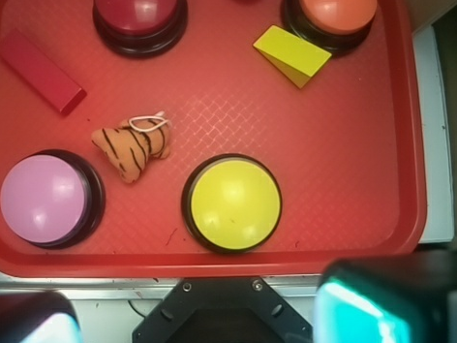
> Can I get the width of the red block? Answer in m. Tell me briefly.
Width-wise, the red block comes in at 0.028 meters.
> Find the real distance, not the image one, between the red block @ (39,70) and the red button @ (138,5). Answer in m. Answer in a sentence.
The red block and the red button are 0.103 meters apart.
